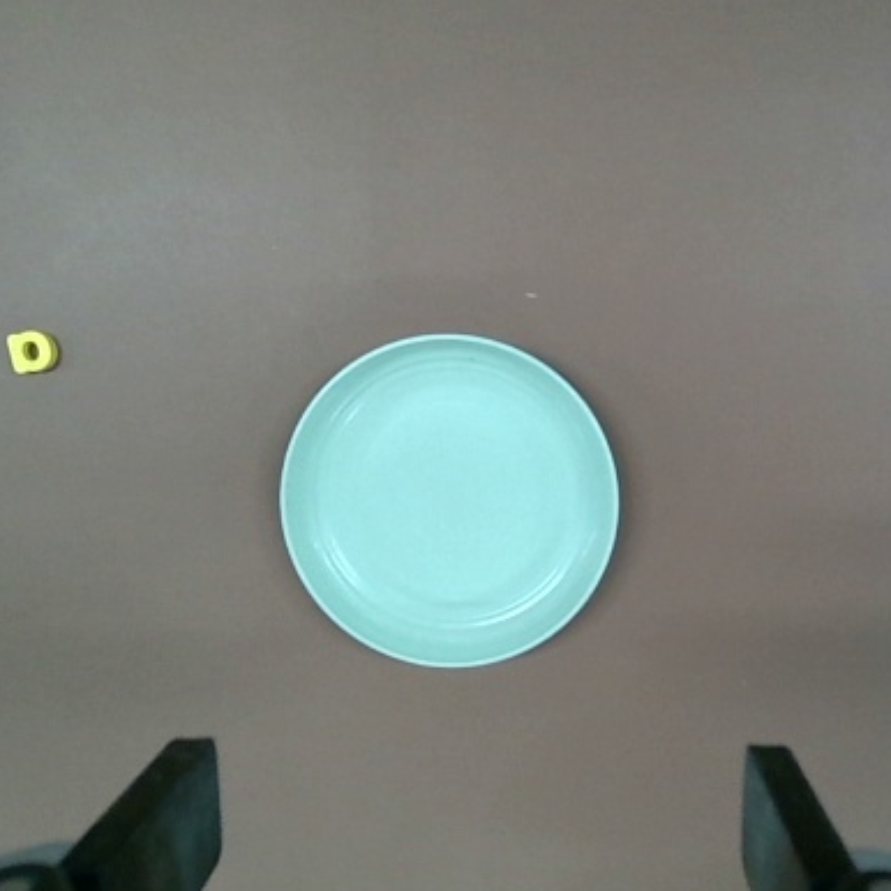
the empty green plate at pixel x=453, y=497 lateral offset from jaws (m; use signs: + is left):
0.043
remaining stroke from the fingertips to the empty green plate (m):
0.379
